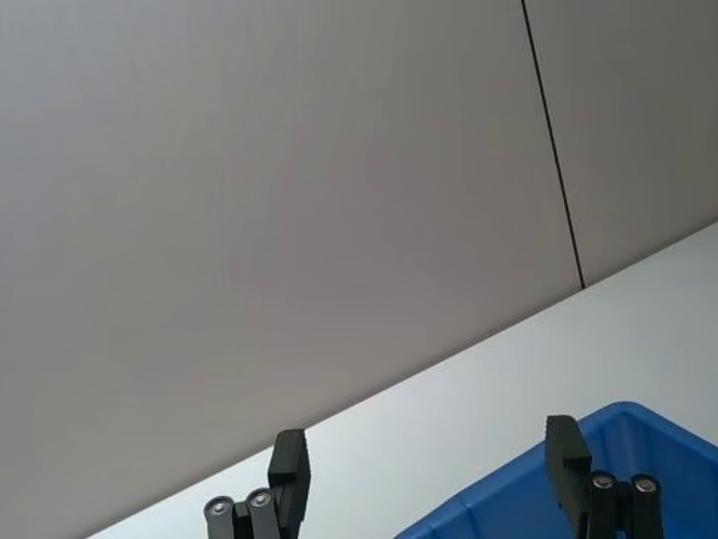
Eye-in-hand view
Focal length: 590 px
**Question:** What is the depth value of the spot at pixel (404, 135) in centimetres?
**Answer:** 55.3 cm

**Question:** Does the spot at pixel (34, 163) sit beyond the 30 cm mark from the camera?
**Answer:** yes

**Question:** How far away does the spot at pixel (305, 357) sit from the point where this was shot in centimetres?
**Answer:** 56.6 cm

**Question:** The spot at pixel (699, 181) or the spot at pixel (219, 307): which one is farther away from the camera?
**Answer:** the spot at pixel (699, 181)

